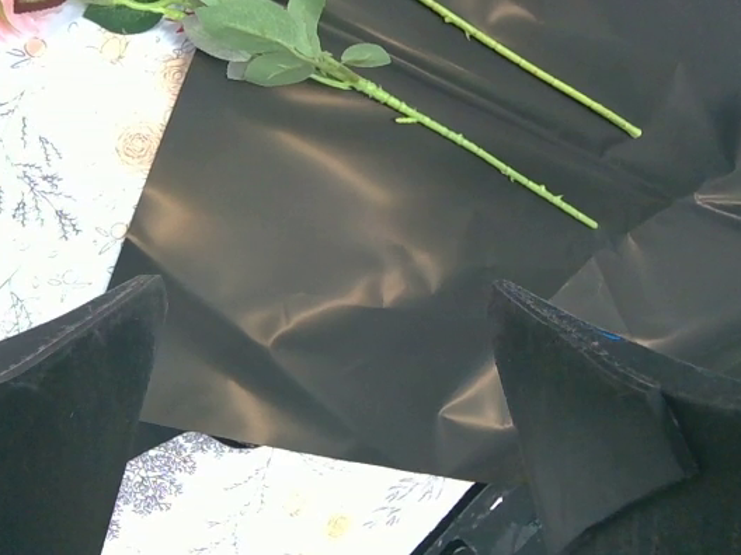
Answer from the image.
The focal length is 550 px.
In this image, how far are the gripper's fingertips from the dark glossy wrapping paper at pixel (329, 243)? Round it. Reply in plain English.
About 0.20 metres from the dark glossy wrapping paper at pixel (329, 243).
